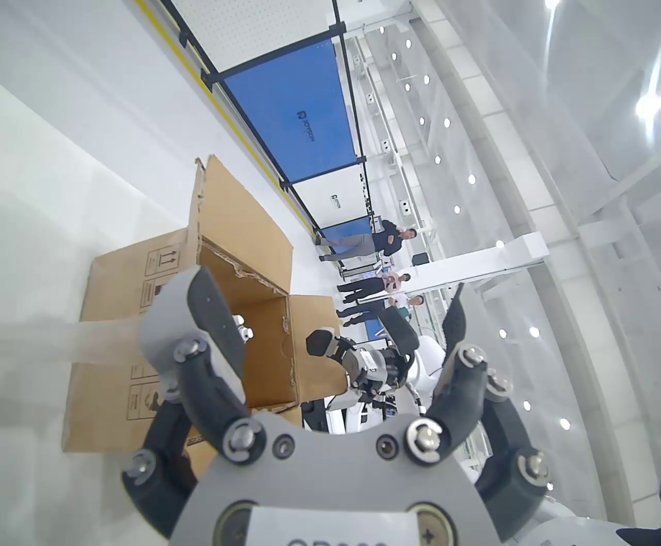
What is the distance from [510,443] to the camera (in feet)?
0.220

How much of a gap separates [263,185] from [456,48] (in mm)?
4810

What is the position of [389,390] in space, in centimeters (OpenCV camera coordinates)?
(8.6, 19.3, 40.3)

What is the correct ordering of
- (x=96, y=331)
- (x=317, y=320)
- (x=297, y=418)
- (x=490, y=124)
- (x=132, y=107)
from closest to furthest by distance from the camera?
1. (x=96, y=331)
2. (x=297, y=418)
3. (x=317, y=320)
4. (x=132, y=107)
5. (x=490, y=124)

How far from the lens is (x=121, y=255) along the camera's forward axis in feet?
1.015

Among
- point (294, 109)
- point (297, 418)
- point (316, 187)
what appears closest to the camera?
point (297, 418)

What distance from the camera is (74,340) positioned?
0.191 m

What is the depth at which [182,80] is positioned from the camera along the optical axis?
5.338 ft

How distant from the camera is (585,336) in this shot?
361.5 cm

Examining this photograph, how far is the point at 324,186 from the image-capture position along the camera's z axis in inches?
134.48

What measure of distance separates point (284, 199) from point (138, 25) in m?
2.128

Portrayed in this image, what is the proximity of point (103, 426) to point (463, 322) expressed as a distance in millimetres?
342

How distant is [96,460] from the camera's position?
0.871ft

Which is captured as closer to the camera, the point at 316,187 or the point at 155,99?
the point at 155,99

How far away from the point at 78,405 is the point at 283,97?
102.74 inches

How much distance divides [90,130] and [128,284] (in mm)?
1142

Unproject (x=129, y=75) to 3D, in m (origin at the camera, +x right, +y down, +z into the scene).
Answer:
(-1.078, -1.023, 1.176)

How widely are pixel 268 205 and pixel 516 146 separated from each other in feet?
14.192

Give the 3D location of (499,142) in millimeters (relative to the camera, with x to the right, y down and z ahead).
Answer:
(2811, -2261, 4141)

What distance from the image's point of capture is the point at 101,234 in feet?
1.120

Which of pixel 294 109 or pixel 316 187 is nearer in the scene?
pixel 294 109

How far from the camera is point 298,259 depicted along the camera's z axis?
3.322m

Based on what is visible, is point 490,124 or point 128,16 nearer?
point 128,16
